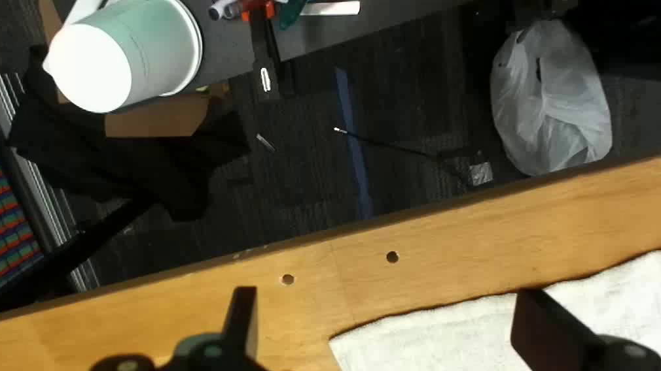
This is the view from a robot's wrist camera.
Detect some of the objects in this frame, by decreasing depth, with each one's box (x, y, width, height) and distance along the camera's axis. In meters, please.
1. black cloth: [8, 46, 241, 175]; 1.141 m
2. cardboard box: [38, 0, 190, 137]; 0.986 m
3. white plastic bag: [491, 20, 121, 156]; 0.963 m
4. black clamp: [249, 8, 46, 94]; 0.403 m
5. white paper cup: [47, 0, 155, 113]; 0.327 m

